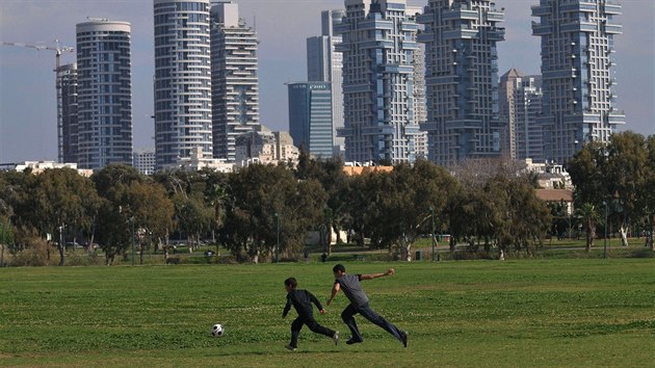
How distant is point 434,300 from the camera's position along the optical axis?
4747cm

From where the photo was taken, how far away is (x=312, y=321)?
29672 mm

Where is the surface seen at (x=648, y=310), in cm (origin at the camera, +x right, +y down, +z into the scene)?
(820, 323, 3988)

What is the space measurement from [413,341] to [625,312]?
928 cm

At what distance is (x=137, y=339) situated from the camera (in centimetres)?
3425

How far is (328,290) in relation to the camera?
56.6 m

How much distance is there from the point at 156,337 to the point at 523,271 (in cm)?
4055

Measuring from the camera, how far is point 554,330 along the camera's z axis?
112 ft

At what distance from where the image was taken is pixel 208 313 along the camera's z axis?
4350 centimetres

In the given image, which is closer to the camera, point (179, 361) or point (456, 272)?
point (179, 361)

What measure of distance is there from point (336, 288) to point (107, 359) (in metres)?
4.83

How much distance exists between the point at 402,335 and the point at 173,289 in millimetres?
32006

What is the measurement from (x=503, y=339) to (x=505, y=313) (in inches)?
322

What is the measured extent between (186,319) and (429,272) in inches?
1390

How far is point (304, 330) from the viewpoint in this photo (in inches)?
1431

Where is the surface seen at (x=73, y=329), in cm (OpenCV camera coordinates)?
(-621, 354, 3809)

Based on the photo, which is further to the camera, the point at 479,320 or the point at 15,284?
the point at 15,284

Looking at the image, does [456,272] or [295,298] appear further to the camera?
[456,272]

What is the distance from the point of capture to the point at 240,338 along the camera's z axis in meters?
33.8

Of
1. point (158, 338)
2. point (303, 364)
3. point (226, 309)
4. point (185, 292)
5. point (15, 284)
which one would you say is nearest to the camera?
point (303, 364)

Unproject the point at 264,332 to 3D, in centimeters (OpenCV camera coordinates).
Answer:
(-144, 338, 3559)

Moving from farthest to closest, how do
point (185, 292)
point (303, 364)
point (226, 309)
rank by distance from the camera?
point (185, 292) → point (226, 309) → point (303, 364)

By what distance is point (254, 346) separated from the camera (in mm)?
31969
